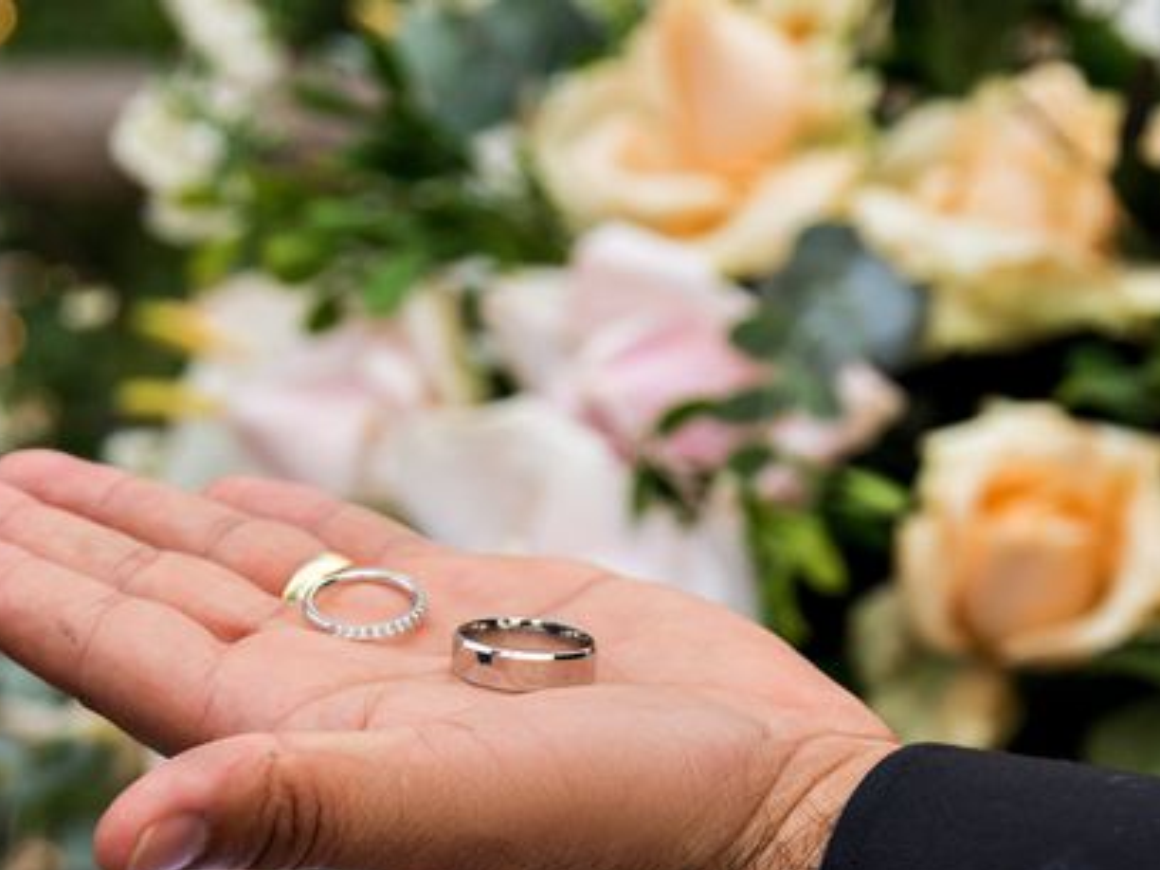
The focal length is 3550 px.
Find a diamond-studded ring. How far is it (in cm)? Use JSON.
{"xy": [368, 626], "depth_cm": 54.6}
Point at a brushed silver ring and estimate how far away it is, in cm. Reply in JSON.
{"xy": [524, 655], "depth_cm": 53.3}
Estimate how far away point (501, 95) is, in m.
0.684
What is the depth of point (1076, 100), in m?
0.658
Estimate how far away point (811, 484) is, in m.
0.627
